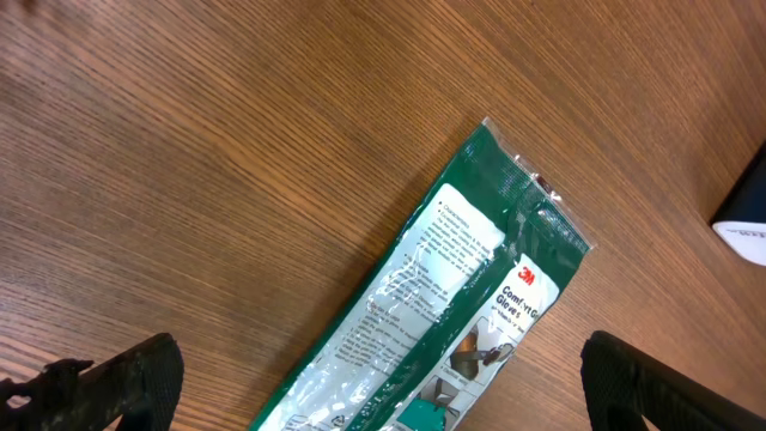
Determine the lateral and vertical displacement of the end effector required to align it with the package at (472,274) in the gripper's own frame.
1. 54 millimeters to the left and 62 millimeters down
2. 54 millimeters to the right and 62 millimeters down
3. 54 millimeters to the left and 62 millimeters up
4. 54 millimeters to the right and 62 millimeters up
2.
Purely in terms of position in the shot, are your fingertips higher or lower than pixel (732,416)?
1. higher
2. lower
1.
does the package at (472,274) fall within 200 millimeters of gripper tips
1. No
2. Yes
2.
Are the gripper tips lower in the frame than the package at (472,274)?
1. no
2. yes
2.
